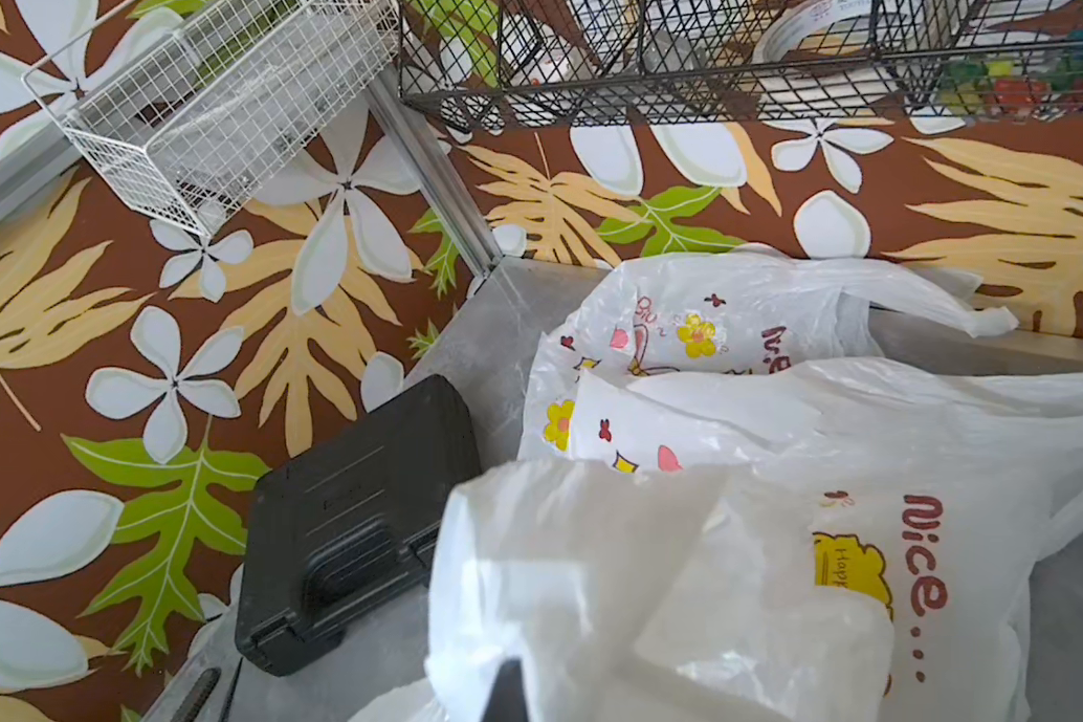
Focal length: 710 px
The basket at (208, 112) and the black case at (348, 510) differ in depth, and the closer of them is the basket.
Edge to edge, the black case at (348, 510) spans 9.6 in.
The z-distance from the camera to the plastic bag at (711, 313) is 24.9 in.
